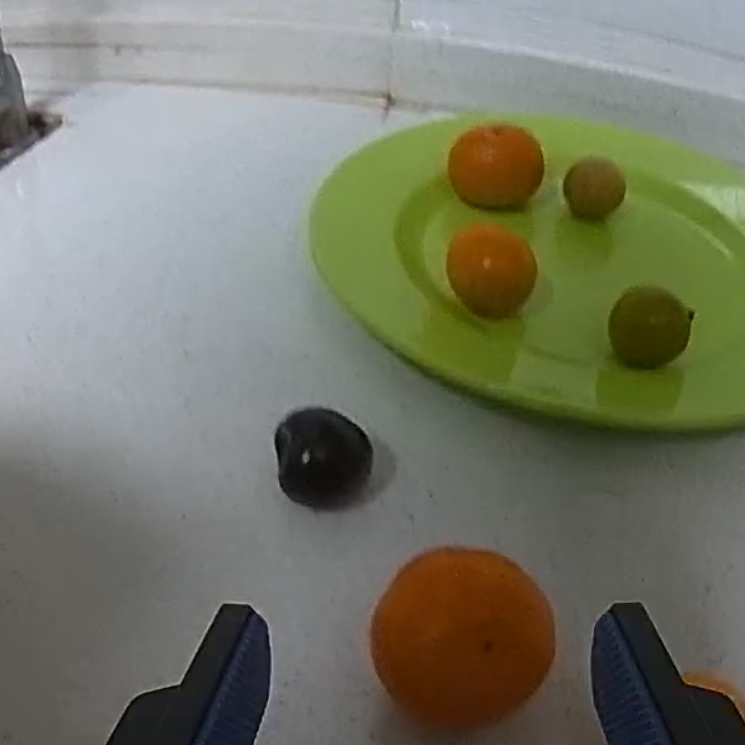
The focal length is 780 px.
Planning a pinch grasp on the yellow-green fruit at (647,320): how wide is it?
roughly 28 millimetres
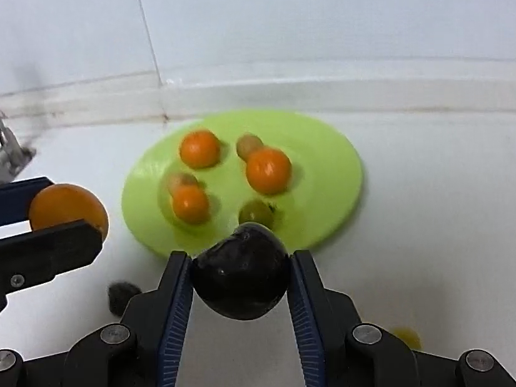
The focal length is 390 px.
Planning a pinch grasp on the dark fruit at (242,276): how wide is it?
roughly 29 millimetres
